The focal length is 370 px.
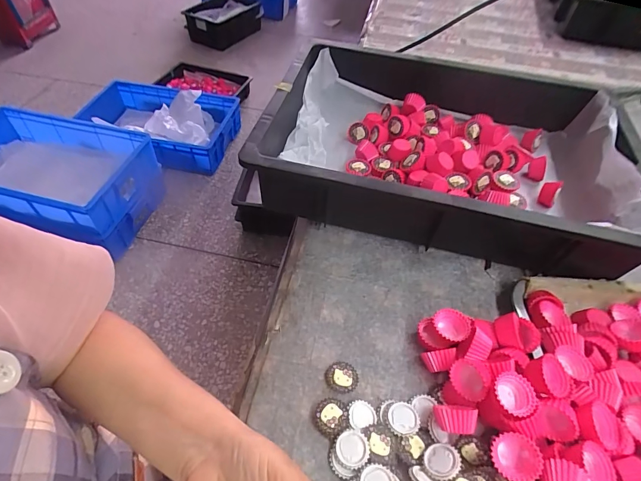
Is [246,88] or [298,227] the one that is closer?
[298,227]

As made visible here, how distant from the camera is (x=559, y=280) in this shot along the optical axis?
0.416 meters

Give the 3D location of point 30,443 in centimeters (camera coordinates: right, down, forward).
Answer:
(-17.0, 11.9, 20.6)

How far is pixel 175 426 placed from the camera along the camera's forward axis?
0.864 feet

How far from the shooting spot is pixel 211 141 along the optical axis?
1.621 m

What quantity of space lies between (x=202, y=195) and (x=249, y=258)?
402 millimetres

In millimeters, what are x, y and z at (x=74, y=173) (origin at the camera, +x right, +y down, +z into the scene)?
(-979, -266, 1407)

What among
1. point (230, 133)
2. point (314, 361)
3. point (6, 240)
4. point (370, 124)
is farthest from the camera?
point (230, 133)

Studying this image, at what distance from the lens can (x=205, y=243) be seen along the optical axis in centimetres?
135.3

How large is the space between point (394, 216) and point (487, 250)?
11.2 centimetres

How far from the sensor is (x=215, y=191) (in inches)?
60.41

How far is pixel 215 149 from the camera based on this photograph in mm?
1605

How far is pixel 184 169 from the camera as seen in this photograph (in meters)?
1.619

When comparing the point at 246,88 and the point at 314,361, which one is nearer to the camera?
the point at 314,361

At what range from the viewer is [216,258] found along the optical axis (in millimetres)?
1314

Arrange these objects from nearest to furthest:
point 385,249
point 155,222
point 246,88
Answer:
point 385,249, point 155,222, point 246,88

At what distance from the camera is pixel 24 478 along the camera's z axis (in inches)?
7.76

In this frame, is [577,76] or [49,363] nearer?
[49,363]

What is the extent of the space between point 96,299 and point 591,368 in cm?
43.2

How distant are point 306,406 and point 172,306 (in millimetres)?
974

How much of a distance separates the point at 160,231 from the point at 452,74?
1.162 m

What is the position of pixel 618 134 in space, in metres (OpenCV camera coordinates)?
(0.356, -0.127, 0.469)

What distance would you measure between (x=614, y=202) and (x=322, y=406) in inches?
15.89
